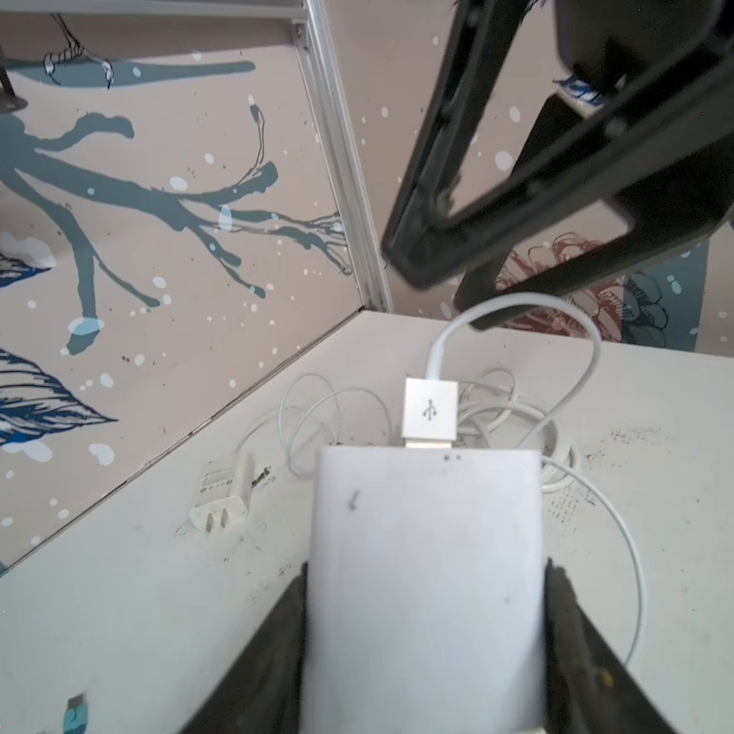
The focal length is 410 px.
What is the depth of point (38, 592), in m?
0.346
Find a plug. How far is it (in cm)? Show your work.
Pixel: (429, 572)
Edges: (306, 589), (543, 589)
Apparent span = 543 - 306 = 237 px
Actual span ≈ 4.7 cm
Distance = focal length * actual span / apparent span = 410 * 4.7 / 237 = 8.1 cm
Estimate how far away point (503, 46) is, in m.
0.083
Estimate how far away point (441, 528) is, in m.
0.080
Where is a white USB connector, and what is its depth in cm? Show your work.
Pixel: (430, 410)
Edges: (403, 412), (457, 415)
Apparent span = sqrt((457 - 403)^2 + (415 - 412)^2) = 54 px
Actual span ≈ 1.2 cm
Distance = focal length * actual span / apparent span = 410 * 1.2 / 54 = 9.1 cm
